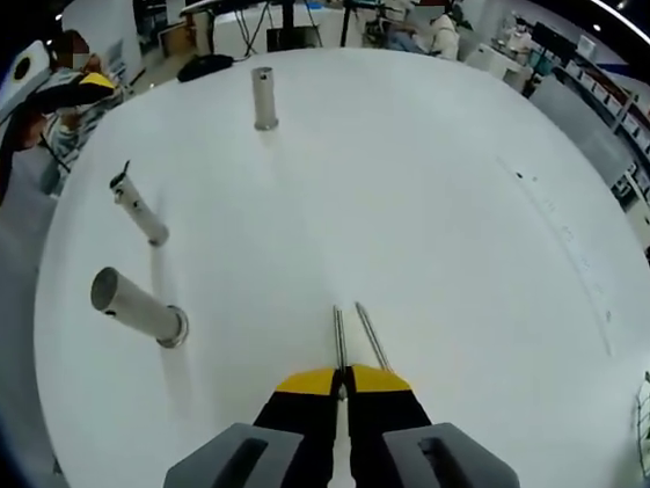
> How far does the camera sit from the cotter pin seen at (x=341, y=339) in inches?
It's about 5.0 in away.
> Please tell me the depth of the surface at (x=214, y=295) as seen from the camera. Use inches.
Its depth is about 5.4 in.
> Which is nearer in depth, the surface at (x=408, y=216) or the surface at (x=140, y=357)?
The surface at (x=140, y=357) sits closer.
> From where this photo was taken, how far away is the surface at (x=417, y=391) in inches?
I'd estimate 4.4 in.
> Camera distance of the surface at (x=261, y=325) in inches?
I'd estimate 5.1 in.
> Determine the distance from the cotter pin seen at (x=341, y=339) to the surface at (x=214, y=295). Use inches.
3.1 in or so.
> distance from the surface at (x=475, y=397) to the surface at (x=140, y=357) in inches?
~8.3 in
> Between the surface at (x=452, y=419) and the surface at (x=408, y=216), what's the distance in inches?
roughly 5.6 in
